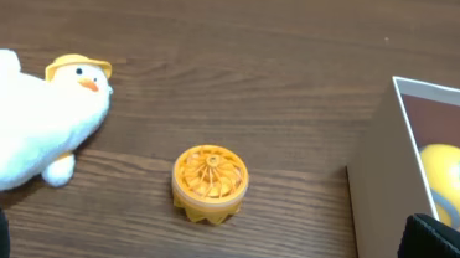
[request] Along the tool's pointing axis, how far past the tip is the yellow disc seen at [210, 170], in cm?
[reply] Around 15.1 cm
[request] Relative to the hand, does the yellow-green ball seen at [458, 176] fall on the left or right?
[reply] Right
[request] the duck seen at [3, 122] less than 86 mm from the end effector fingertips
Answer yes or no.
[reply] No
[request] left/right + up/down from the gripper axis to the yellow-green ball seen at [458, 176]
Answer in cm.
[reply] Right by 16.0 cm / down by 9.2 cm
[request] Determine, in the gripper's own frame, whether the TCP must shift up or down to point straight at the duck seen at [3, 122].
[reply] Down
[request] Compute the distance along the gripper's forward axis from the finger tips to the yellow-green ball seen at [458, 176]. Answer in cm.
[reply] Around 13.2 cm
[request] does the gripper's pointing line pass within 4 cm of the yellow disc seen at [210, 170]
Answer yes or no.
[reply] No
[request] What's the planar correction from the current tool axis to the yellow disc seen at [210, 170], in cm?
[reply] Right by 0.2 cm / down by 10.2 cm
